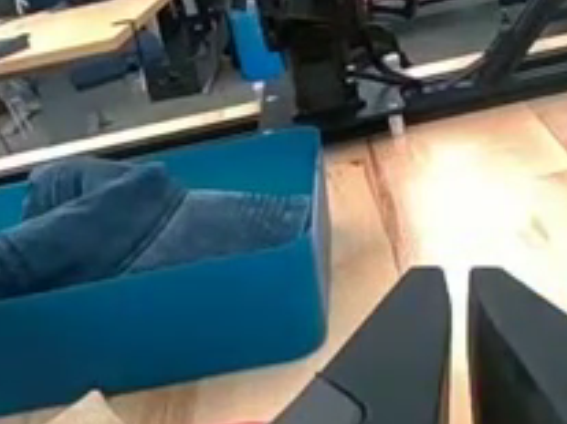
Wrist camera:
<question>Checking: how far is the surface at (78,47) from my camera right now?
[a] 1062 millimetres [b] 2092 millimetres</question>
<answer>[b]</answer>
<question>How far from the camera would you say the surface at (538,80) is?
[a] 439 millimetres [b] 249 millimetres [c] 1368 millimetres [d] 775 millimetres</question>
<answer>[d]</answer>
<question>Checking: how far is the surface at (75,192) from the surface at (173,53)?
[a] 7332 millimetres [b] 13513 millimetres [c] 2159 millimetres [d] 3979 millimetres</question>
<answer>[c]</answer>
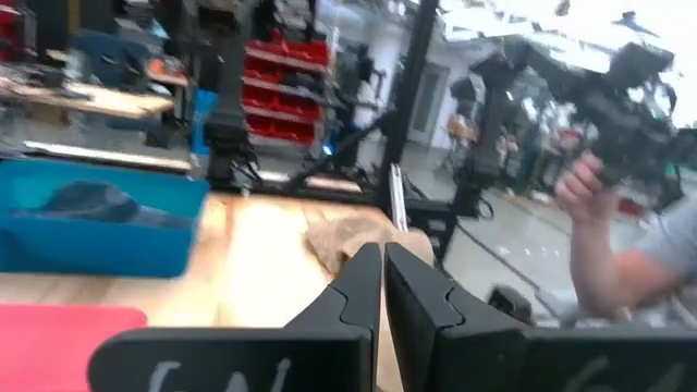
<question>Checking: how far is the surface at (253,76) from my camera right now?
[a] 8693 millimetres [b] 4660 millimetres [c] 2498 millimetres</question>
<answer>[b]</answer>
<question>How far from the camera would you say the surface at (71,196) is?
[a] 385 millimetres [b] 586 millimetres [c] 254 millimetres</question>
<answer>[a]</answer>
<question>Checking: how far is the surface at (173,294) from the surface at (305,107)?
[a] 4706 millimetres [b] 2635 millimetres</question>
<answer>[a]</answer>
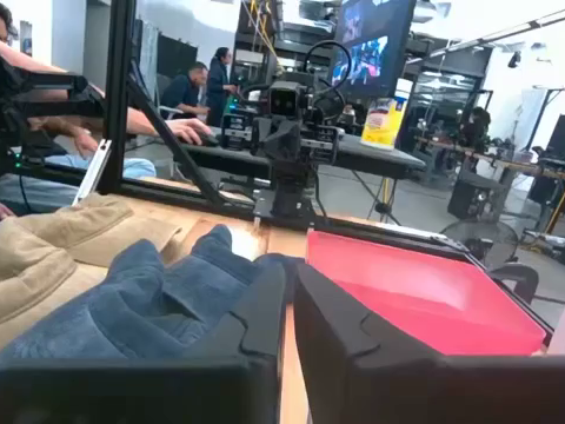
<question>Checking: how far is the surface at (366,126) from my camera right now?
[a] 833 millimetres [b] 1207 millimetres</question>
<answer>[b]</answer>
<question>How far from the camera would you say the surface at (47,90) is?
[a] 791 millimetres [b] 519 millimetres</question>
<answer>[a]</answer>
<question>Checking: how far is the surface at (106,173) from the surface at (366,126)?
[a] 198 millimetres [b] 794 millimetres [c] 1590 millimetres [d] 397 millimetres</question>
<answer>[b]</answer>
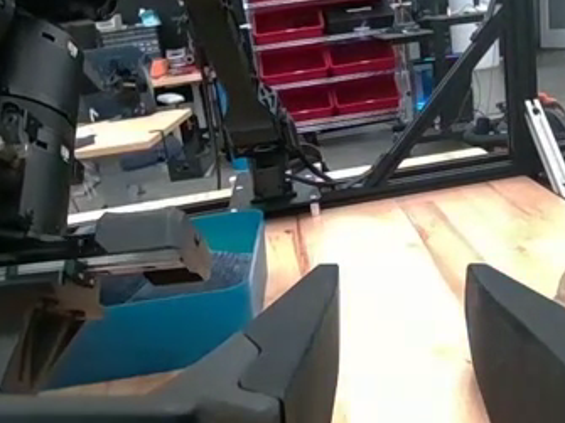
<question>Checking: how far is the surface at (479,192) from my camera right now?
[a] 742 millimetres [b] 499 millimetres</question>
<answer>[a]</answer>
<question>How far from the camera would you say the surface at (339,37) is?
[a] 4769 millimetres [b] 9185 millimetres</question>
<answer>[a]</answer>
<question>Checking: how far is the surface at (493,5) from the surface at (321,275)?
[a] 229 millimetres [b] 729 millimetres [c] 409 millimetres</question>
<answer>[b]</answer>
